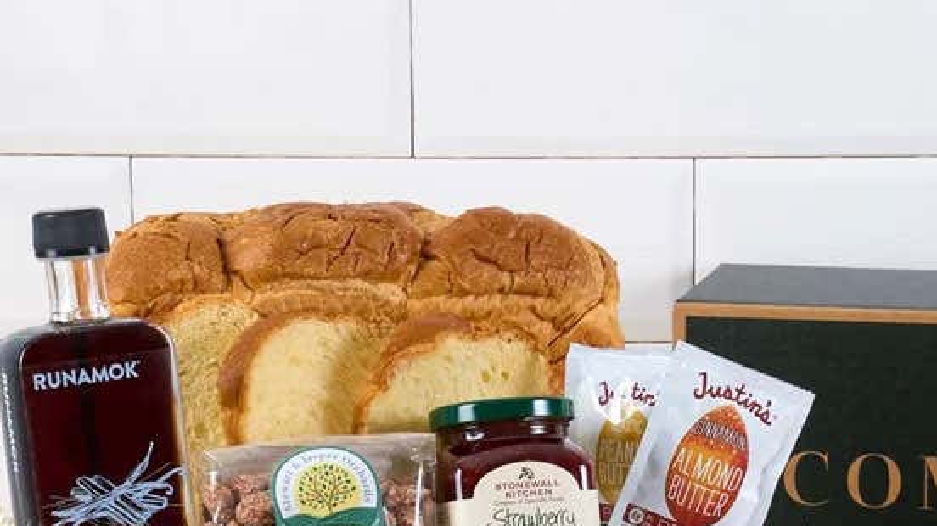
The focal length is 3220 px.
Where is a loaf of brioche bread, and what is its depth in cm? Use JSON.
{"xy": [359, 314], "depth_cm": 171.4}
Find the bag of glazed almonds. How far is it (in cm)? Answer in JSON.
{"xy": [321, 525], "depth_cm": 153.7}
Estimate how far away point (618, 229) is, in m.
2.219
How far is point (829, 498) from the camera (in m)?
1.976
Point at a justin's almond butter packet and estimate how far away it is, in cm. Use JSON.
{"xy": [706, 469], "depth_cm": 163.9}
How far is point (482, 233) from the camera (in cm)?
172.2
